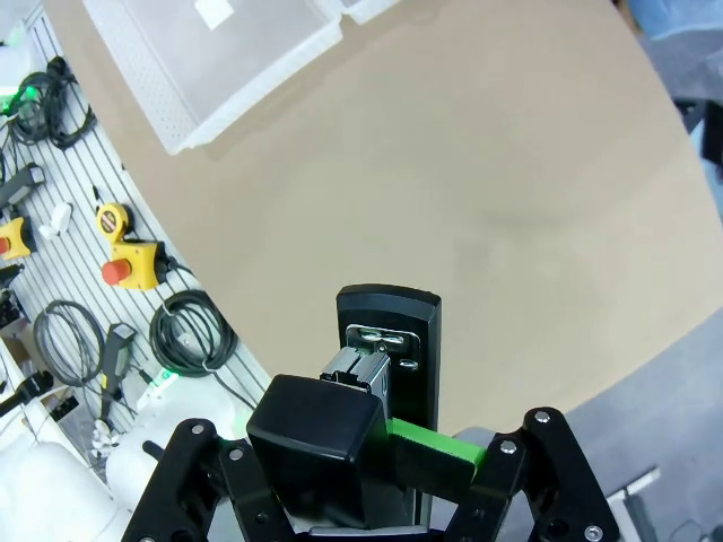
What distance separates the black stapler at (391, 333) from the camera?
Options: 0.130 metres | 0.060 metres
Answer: 0.130 metres
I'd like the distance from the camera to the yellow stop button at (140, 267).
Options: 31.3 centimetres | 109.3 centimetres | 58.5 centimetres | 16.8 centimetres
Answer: 58.5 centimetres
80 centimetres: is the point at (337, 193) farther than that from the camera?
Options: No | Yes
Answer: No
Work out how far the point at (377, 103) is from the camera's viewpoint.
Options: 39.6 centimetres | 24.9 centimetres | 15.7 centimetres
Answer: 39.6 centimetres
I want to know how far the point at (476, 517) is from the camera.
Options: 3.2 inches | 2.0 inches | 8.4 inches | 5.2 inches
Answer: 3.2 inches
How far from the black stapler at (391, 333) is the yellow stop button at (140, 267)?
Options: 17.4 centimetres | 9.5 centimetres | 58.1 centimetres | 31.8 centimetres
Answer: 58.1 centimetres
